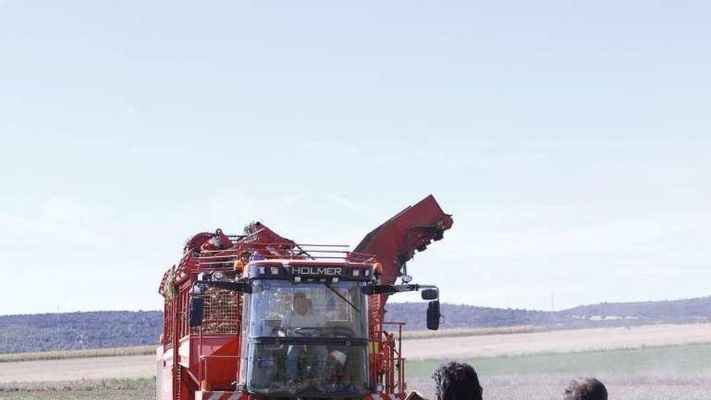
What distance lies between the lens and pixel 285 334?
15.6m

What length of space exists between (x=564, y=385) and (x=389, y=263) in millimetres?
27467

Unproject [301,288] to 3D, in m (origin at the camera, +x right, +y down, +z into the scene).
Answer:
(-0.64, 1.05, 15.59)

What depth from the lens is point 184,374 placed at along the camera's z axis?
59.4 ft

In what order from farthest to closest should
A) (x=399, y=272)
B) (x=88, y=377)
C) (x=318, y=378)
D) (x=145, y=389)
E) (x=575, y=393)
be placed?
(x=88, y=377)
(x=145, y=389)
(x=399, y=272)
(x=318, y=378)
(x=575, y=393)

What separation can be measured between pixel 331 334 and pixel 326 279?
0.66 metres

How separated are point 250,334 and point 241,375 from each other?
1.98ft

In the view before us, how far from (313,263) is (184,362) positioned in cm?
316

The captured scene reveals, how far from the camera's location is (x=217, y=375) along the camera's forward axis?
1669 centimetres

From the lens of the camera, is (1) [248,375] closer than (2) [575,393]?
No

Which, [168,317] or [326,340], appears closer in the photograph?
[326,340]

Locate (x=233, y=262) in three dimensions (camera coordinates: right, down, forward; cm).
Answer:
(-163, 83, 1758)

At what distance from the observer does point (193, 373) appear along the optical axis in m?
17.3

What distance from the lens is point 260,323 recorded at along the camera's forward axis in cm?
1559

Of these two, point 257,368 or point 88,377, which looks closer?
point 257,368

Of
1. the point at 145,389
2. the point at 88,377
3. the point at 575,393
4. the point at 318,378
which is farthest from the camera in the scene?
the point at 88,377

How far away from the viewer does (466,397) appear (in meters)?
7.13

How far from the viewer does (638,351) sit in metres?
71.1

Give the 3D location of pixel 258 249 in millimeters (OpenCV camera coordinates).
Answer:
(-1348, 688, 18297)

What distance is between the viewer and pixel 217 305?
17.3 m

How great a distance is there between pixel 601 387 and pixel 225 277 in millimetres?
11038

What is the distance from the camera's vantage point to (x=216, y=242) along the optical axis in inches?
749

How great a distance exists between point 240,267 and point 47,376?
6047cm
